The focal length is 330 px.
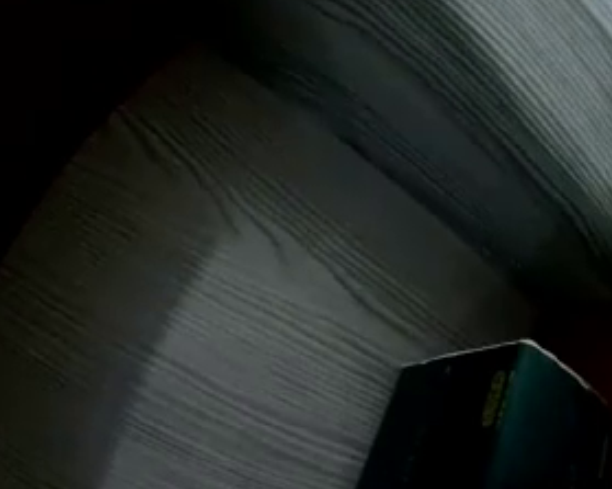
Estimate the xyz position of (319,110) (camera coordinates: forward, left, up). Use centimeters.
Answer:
(17.9, -0.4, 6.8)

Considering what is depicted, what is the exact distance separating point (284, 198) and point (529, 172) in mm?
110

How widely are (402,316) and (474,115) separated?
0.099 metres

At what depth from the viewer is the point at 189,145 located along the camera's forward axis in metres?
0.169

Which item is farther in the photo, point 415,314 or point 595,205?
point 415,314

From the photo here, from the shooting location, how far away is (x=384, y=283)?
0.538 feet

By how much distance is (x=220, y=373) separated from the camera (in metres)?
0.139

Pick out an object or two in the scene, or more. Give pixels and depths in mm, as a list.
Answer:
- wooden shelf (185, 362): 139 mm

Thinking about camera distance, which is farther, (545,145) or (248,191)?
(248,191)

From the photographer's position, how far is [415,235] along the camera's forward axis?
17.6 cm

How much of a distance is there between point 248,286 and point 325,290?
0.034 m

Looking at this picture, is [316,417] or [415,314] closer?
[316,417]

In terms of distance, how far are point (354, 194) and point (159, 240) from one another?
0.091 m

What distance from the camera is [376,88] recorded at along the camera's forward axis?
0.484 ft

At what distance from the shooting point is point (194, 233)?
6.16 inches

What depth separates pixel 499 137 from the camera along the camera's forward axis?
0.401 feet

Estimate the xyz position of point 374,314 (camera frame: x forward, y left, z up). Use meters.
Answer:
(0.158, -0.031, -0.033)

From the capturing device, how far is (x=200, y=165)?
0.547ft
